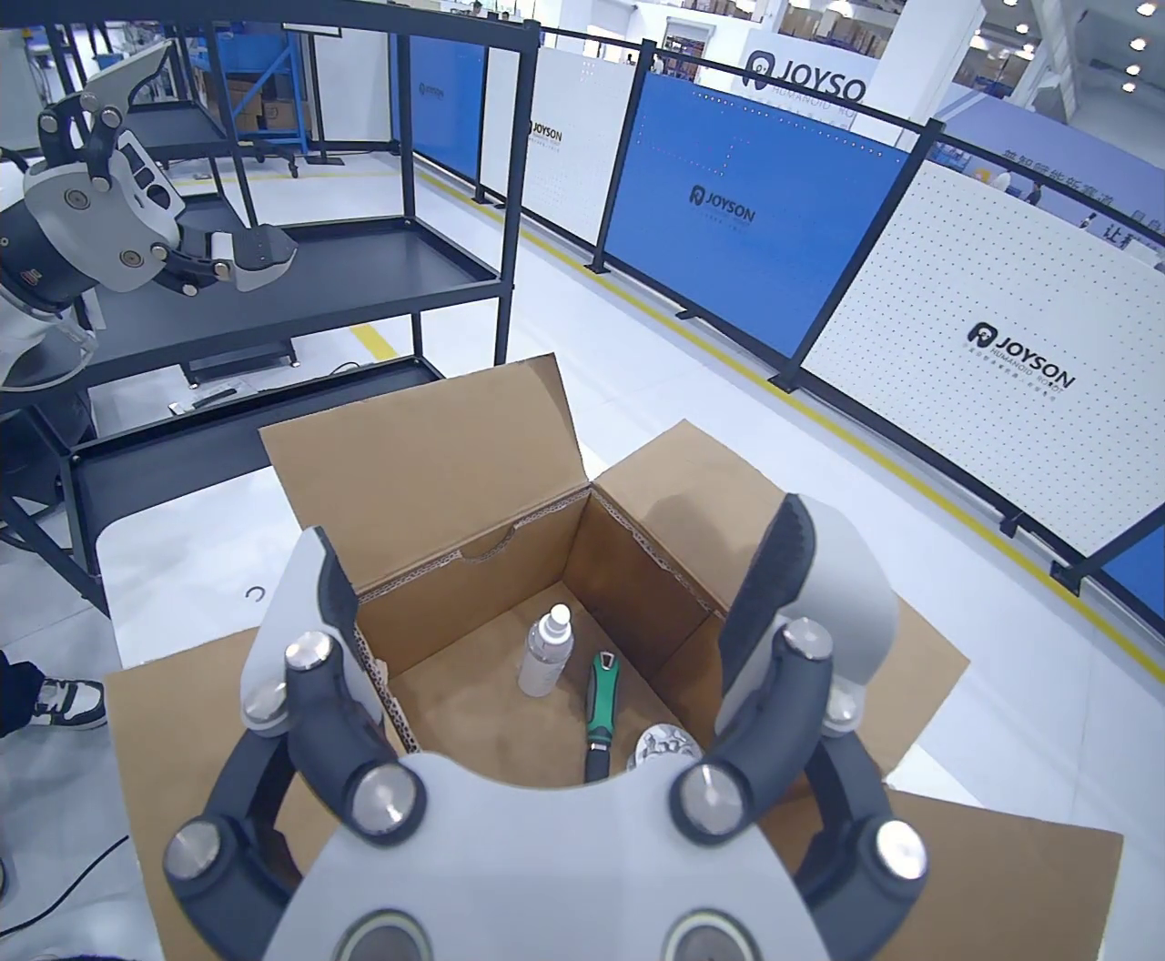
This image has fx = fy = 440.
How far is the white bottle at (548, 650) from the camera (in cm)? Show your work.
Real size: about 3.7 cm
Endpoints: (525, 645), (570, 656)
Size in the image = sqrt((570 - 525)^2 + (656 - 645)^2) = 46 px
Depth = focal length * real size / size in the image = 440 * 3.7 / 46 = 35.4 cm
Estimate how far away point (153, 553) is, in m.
0.450
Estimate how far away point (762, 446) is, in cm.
181.8
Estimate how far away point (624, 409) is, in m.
1.788
